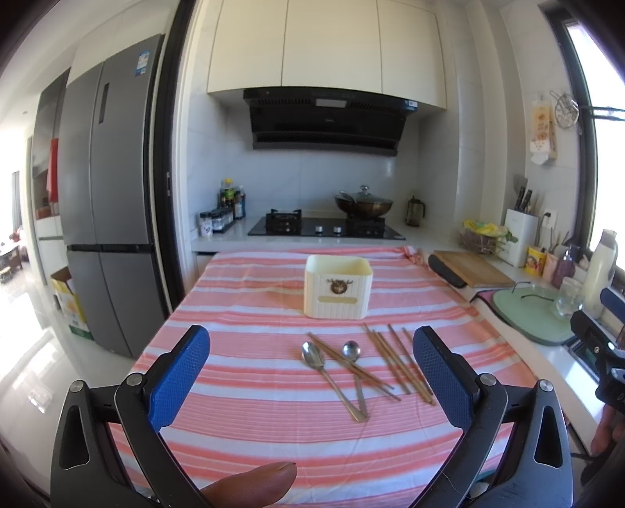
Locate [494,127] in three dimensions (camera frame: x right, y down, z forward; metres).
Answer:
(0.934, -0.661, 0.816)

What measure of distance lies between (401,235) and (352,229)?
0.869 ft

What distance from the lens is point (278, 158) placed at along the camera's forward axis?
1409 mm

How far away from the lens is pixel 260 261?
92.3 cm

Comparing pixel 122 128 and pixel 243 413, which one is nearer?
pixel 243 413

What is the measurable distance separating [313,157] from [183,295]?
108.7 centimetres

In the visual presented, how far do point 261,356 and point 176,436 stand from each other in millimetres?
239

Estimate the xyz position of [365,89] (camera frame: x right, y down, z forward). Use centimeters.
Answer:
(27.1, -82.3, 94.5)

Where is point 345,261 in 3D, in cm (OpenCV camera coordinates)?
(9.7, 0.8, 66.0)

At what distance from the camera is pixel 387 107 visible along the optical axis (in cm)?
102.9

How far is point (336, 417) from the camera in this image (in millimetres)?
319

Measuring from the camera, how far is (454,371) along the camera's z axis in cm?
7.0

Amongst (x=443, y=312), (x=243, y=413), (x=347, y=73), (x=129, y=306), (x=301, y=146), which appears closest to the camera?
(x=243, y=413)

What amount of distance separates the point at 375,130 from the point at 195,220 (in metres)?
1.08

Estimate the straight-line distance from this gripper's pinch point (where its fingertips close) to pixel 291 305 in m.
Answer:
0.52

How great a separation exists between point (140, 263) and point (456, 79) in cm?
183.2

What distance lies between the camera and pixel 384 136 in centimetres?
123.8

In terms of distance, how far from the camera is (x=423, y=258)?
95.3 centimetres

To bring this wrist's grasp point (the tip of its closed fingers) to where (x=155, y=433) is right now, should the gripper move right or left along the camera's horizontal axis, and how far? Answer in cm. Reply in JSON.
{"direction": "left", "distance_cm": 4.3}

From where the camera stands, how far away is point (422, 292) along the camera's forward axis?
2.330 ft

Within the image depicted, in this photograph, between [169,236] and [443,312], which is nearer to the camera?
[443,312]

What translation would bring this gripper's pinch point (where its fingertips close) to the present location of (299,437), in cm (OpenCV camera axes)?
(-1.5, 22.6, 15.1)

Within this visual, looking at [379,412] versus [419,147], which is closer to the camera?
[379,412]

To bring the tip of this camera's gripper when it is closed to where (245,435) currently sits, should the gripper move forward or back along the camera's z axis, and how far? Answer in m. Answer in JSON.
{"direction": "forward", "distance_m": 0.145}

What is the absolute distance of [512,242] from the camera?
0.81m

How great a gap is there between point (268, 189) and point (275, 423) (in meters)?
1.37

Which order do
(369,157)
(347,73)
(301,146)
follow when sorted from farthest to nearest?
(369,157), (301,146), (347,73)
